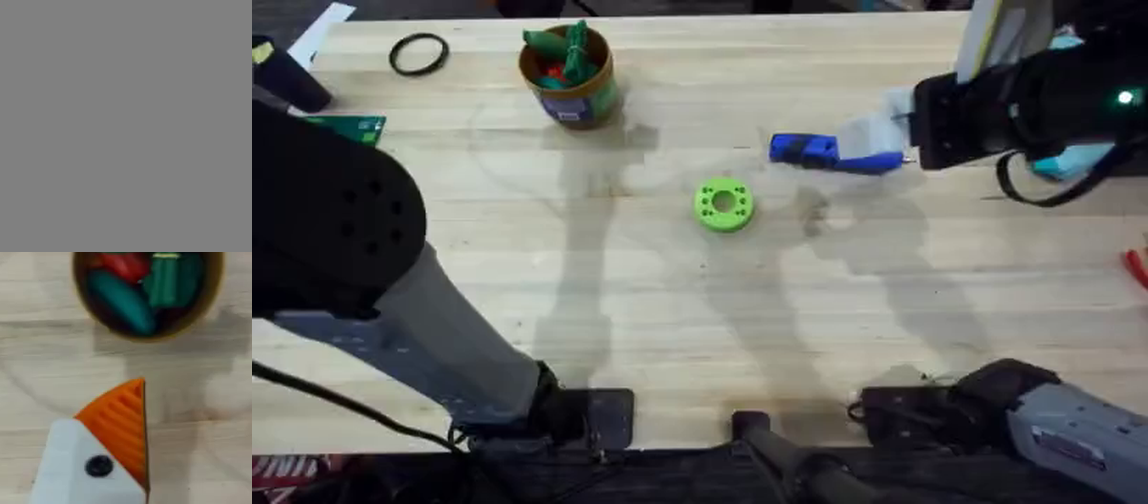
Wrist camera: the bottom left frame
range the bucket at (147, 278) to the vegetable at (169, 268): 24 mm
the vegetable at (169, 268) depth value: 334 mm
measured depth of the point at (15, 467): 462 mm
